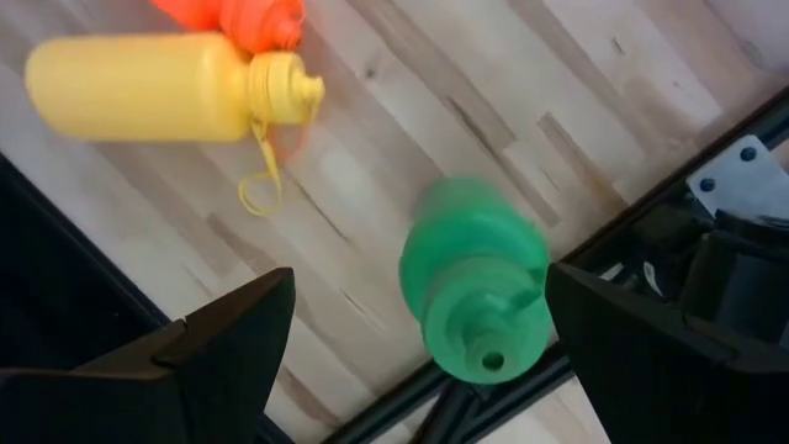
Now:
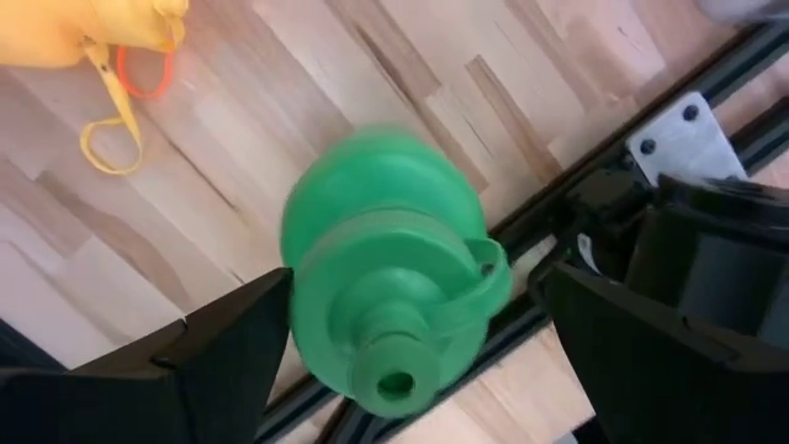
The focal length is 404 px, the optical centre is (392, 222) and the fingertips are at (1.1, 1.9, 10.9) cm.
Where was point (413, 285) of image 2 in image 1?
[497, 302]
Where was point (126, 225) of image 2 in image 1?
[265, 253]
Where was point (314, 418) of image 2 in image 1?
[407, 421]
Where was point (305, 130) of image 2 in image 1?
[404, 176]
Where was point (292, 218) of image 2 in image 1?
[410, 260]
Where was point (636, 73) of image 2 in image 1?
[695, 119]
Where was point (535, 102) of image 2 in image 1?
[600, 148]
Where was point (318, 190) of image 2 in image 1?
[428, 239]
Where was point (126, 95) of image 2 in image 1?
[274, 156]
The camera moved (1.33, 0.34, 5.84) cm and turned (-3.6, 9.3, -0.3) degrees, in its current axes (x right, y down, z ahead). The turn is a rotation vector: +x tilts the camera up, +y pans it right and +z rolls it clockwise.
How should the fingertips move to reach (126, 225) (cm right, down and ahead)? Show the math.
Match in image 1: (265, 253)
Lens distortion: small
With the camera's turn undone = (265, 253) rotated by (3.6, -9.3, 0.3) degrees = (189, 228)
Disparity in x = 189 - 126 = 63 px
Pixels from centre = 189 - 392 = -203 px
Depth = (focal length * move right - pixels from centre * move ahead) / disparity = (404 * 1.33 - (-203) * 5.84) / 63 = (537.32 - (-1185.52)) / 63 = 1722.84 / 63 = 27.3 cm
Right of the camera ~ -18.3 cm
Down from the camera ~ 0.2 cm
Offset = (right, down, depth) - fingertips = (-18.3, 0.2, 27.3) - (1.1, 1.9, 10.9) = (-19.4, -1.7, 16.4) cm
Would closing now pinch that exact spot? no
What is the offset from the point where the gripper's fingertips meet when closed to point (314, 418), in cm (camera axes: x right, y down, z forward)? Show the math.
Match in image 1: (407, 421)
Lens distortion: small
With the camera's turn undone = (407, 421) rotated by (3.6, -9.3, 0.3) degrees = (341, 392)
Disparity in x = 341 - 314 = 27 px
Pixels from centre = 341 - 392 = -51 px
Depth = (focal length * move right - pixels from centre * move ahead) / disparity = (404 * 1.33 - (-51) * 5.84) / 27 = (537.32 - (-297.84)) / 27 = 835.16 / 27 = 30.9 cm
Right of the camera ~ -6.0 cm
Down from the camera ~ 15.2 cm
Offset = (right, down, depth) - fingertips = (-6.0, 15.2, 30.9) - (1.1, 1.9, 10.9) = (-7.1, 13.3, 20.0) cm
Would closing now pinch that exact spot? no
